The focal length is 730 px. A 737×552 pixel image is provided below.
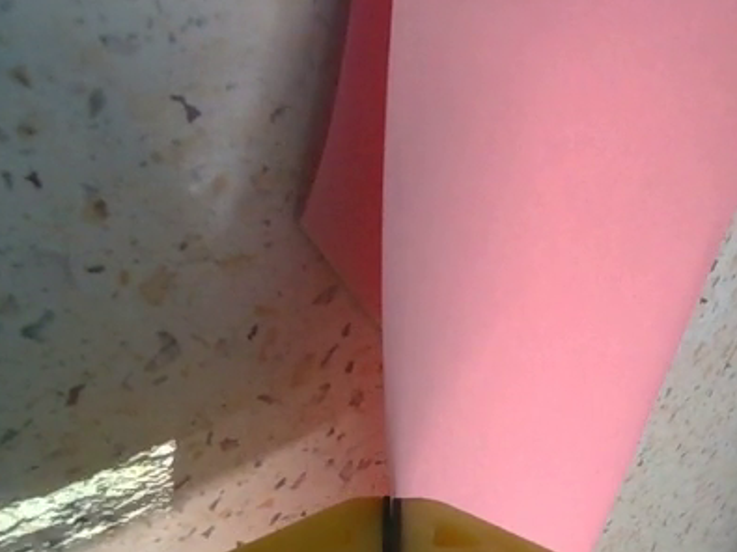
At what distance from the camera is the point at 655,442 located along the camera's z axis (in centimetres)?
19.9

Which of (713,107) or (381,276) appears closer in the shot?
(381,276)

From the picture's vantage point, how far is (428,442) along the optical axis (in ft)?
0.388

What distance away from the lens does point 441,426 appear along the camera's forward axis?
11.8cm

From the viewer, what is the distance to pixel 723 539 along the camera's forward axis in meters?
0.321

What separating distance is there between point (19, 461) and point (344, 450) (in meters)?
0.048

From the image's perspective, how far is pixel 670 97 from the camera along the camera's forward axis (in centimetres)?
11.6

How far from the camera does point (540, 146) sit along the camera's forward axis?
4.02 inches

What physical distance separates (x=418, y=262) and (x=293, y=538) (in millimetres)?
38

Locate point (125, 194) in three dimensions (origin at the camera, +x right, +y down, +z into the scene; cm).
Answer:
(-2.3, -0.8, 6.9)

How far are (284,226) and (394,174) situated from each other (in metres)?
0.015

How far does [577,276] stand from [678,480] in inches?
5.51

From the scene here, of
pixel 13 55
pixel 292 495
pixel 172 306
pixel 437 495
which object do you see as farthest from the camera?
pixel 437 495

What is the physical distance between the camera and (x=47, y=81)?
0.197 feet

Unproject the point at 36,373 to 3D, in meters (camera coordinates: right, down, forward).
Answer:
(-0.033, 0.010, 0.073)

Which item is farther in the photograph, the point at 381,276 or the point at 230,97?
the point at 381,276

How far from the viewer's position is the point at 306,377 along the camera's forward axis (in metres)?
0.098

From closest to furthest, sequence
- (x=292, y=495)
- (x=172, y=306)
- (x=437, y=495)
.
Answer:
1. (x=172, y=306)
2. (x=292, y=495)
3. (x=437, y=495)

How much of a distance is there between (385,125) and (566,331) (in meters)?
0.065

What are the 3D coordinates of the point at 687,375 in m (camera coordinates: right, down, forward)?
(0.083, 0.026, 0.188)

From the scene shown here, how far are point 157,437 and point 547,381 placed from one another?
76 millimetres

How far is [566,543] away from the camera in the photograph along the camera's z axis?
0.605ft
